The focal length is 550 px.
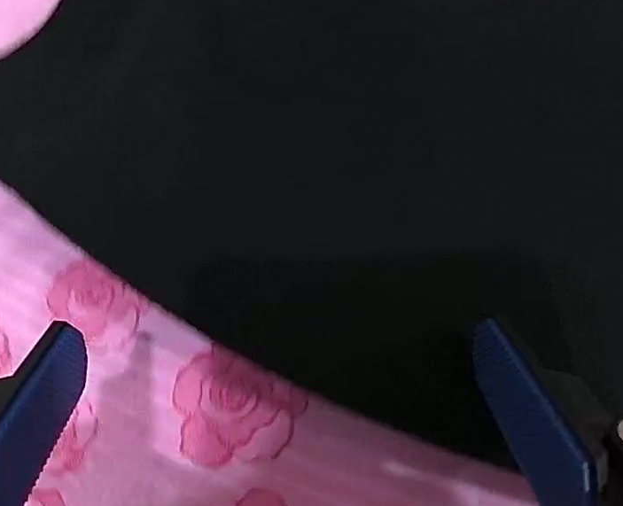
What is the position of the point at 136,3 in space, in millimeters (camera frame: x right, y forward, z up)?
(-74, 204, 104)

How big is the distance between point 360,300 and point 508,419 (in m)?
0.054

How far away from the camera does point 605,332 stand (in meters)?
0.127

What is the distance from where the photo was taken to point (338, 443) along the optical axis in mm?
137

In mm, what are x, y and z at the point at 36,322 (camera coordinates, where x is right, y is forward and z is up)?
(-90, 164, -25)

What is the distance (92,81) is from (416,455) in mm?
170

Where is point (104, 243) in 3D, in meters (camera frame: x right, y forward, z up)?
(-0.063, 0.159, 0.002)

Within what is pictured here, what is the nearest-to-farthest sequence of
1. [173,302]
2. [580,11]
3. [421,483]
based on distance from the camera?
[421,483], [173,302], [580,11]

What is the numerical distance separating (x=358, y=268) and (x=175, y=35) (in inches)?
4.59

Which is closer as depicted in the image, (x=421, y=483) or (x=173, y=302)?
(x=421, y=483)

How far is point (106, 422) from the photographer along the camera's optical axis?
0.146m

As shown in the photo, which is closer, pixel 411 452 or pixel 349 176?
pixel 411 452

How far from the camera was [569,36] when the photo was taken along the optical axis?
0.167m

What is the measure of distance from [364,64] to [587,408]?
0.430ft

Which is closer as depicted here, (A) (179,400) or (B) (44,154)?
(A) (179,400)

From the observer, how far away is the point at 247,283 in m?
0.149

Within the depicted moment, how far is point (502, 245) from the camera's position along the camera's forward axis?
14.2 cm

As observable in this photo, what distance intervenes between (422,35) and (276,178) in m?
0.073

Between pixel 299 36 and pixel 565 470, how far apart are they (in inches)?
6.32

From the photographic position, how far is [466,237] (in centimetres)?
14.5

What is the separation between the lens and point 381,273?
0.475 feet

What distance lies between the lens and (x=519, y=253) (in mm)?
140

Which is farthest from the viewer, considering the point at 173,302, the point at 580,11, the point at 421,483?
the point at 580,11
